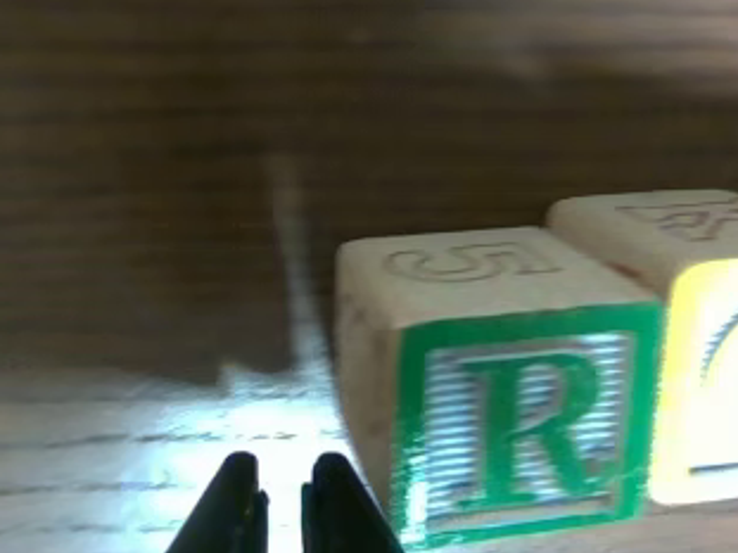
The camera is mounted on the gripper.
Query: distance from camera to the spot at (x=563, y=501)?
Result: Somewhere near 0.091 metres.
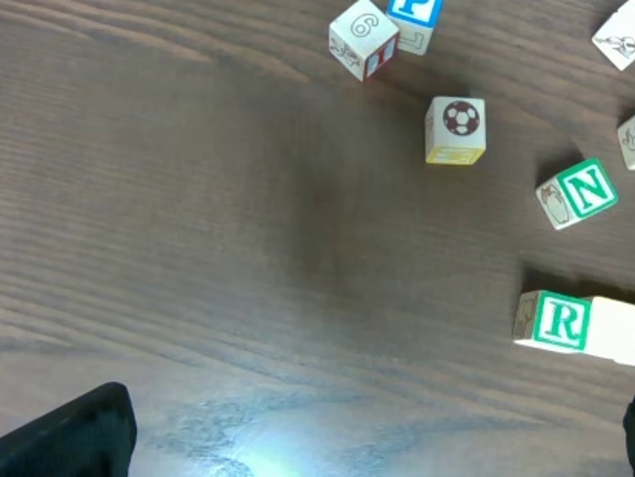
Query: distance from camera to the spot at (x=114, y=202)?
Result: Somewhere near 0.304 metres.
